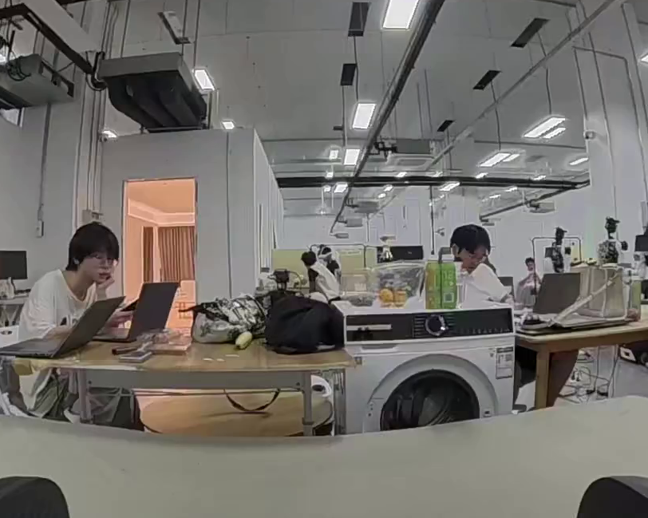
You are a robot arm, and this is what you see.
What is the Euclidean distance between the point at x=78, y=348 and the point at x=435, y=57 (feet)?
27.7 feet
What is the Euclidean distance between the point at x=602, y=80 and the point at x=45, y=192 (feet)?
27.3 feet
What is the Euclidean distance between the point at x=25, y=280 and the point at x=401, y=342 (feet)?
18.0 feet
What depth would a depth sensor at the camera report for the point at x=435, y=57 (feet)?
26.3 feet
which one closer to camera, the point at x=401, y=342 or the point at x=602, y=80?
the point at x=401, y=342
